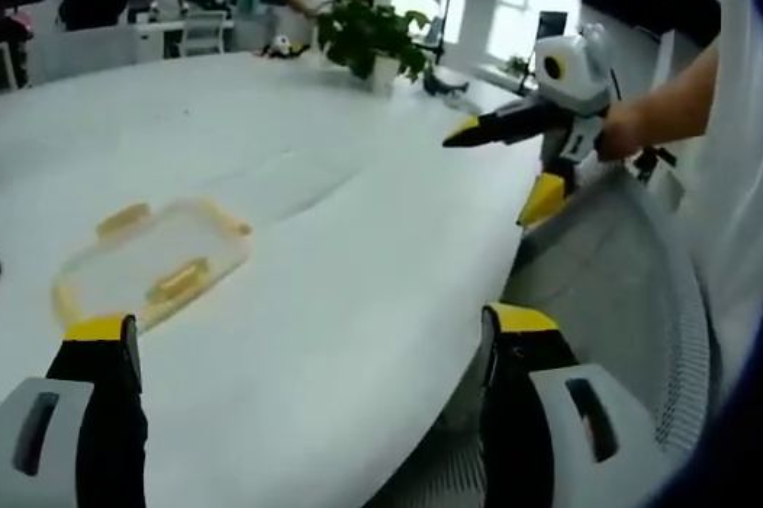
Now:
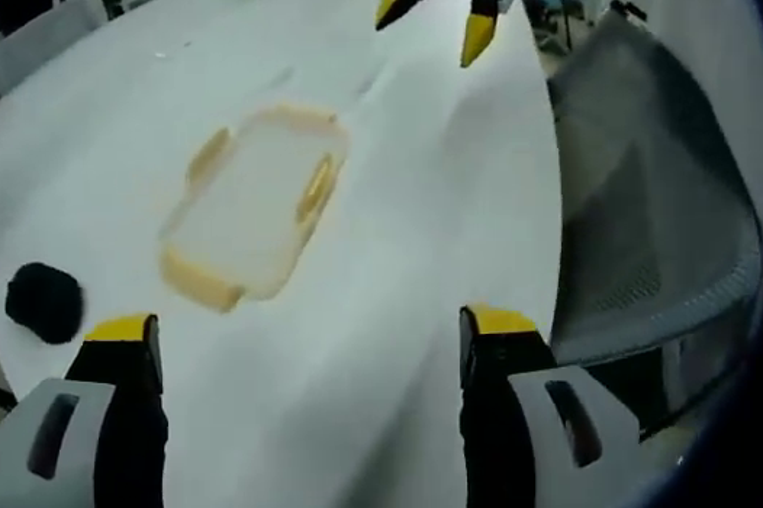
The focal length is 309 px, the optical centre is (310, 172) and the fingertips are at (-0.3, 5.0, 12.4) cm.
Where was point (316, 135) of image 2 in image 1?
[222, 239]
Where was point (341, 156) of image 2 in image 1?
[229, 265]
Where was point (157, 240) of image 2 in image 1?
[59, 271]
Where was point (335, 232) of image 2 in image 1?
[184, 327]
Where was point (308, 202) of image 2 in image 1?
[162, 291]
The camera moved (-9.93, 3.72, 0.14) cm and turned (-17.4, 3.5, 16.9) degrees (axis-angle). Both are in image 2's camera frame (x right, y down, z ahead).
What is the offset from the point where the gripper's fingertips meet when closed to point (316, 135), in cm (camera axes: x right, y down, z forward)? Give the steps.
In image 1: (222, 239)
Lens distortion: small
With the camera's turn undone = (222, 239) rotated by (17.4, -3.5, -16.9) degrees = (214, 171)
Disparity in x = 214 - 316 = -102 px
Pixels from centre = 214 - 310 = -96 px
Depth = (focal length * move right - pixels from centre * move ahead) / disparity = (309 * (-9.93) - (-96) * 0.14) / (-102) = (-3068.37 - (-13.44)) / (-102) = -3054.93 / (-102) = 30.0 cm
Right of the camera = (x - centre x) * depth / focal length = (316 - 310) * 30.0 / 309 = 0.6 cm
Down from the camera = (y - centre y) * depth / focal length = (135 - 172) * 30.0 / 309 = -3.6 cm
Offset = (right, down, depth) - fingertips = (0.6, -3.6, 30.0) - (-0.3, 5.0, 12.4) = (0.9, -8.6, 17.6) cm
Between the fingers? no
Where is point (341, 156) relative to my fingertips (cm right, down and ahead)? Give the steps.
In image 1: (229, 265)
Lens distortion: small
With the camera's turn undone = (229, 265) rotated by (17.4, -3.5, -16.9) degrees = (230, 192)
Disparity in x = 230 - 341 = -111 px
Pixels from centre = 230 - 310 = -80 px
Depth = (focal length * move right - pixels from centre * move ahead) / disparity = (309 * (-9.93) - (-80) * 0.14) / (-111) = (-3068.37 - (-11.2)) / (-111) = -3057.17 / (-111) = 27.5 cm
Right of the camera = (x - centre x) * depth / focal length = (341 - 310) * 27.5 / 309 = 2.8 cm
Down from the camera = (y - centre y) * depth / focal length = (156 - 172) * 27.5 / 309 = -1.4 cm
Offset = (right, down, depth) - fingertips = (2.8, -1.4, 27.5) - (-0.3, 5.0, 12.4) = (3.1, -6.4, 15.1) cm
Between the fingers? no
